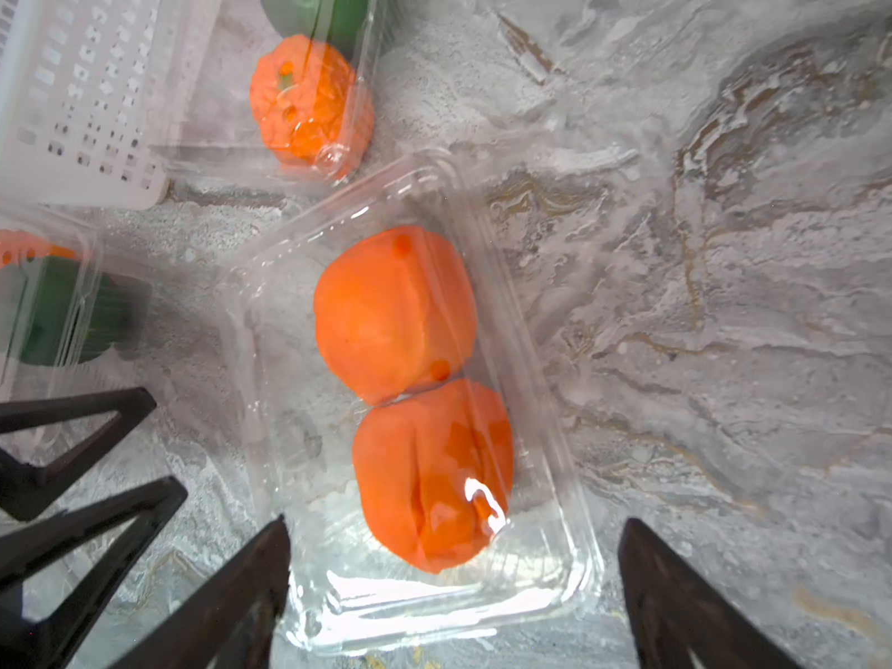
tool-frame move to the green fruit @ 30,289	24.3 centimetres to the left, 1.0 centimetres up, 13.8 centimetres forward
the container @ 364,602 fingertip range	16.2 centimetres
jaw tips to the white basket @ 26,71 forward along the approach axis	15.1 centimetres
the white basket L/R of the gripper	left
